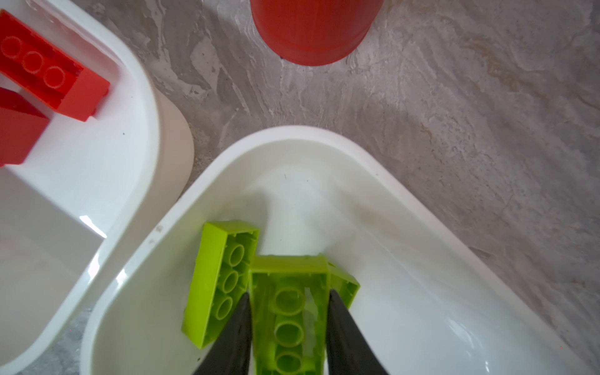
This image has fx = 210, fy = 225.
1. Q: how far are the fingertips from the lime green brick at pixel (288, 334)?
0.6 in in a straight line.
